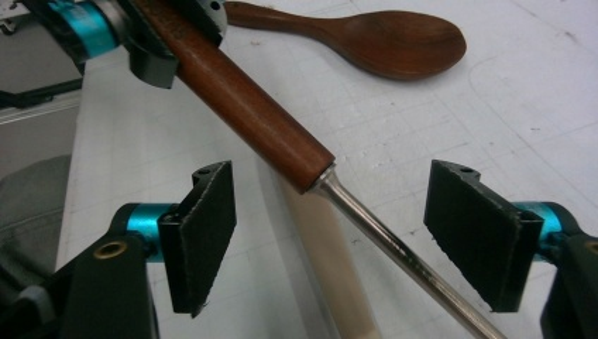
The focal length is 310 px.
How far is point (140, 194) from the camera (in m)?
0.19
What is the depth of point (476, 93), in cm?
21.0
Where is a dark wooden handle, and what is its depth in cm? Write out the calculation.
Location: (240, 102)
Edge pixels: (211, 106), (243, 72)
Apparent size = sqrt((243 - 211)^2 + (106 - 72)^2) = 47 px
Physical size ≈ 1.6 cm
Depth = focal length * physical size / apparent size = 310 * 1.6 / 47 = 10.6 cm
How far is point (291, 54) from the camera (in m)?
0.25
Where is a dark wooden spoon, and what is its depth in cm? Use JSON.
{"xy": [405, 45], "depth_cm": 23.5}
